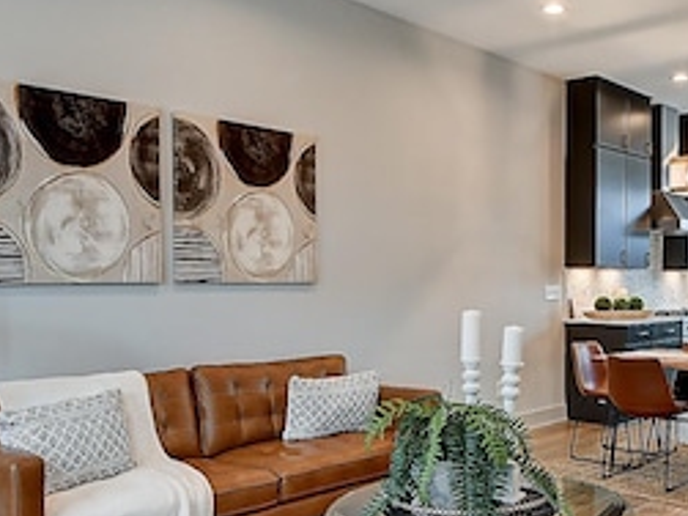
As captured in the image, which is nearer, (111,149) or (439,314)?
(111,149)

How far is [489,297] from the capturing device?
6202 millimetres

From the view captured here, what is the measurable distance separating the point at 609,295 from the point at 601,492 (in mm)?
4856

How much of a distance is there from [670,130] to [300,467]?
20.0 feet

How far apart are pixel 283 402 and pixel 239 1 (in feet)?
7.58

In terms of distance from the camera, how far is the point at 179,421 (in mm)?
4147

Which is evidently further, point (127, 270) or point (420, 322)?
point (420, 322)

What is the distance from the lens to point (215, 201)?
4.64m

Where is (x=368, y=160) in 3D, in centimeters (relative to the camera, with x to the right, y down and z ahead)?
(21, -65, 540)

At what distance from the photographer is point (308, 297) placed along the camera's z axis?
5076 millimetres

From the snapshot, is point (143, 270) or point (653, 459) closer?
point (143, 270)

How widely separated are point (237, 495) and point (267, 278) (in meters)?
1.56

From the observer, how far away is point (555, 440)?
6.12 meters

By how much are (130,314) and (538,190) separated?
3743mm

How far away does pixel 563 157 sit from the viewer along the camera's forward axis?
6.98 m

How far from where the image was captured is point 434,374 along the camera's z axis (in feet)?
18.9

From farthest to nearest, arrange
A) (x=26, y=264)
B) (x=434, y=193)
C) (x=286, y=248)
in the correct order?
(x=434, y=193)
(x=286, y=248)
(x=26, y=264)

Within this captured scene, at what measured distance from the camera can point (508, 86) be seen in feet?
21.2

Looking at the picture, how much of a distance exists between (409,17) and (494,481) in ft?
12.7

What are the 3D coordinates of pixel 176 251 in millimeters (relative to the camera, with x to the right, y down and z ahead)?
(-844, -28, 4512)

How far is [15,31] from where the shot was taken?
408cm

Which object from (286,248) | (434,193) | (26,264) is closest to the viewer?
(26,264)

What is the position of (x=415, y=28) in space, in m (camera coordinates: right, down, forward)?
(0.56, -1.65, 5.73)
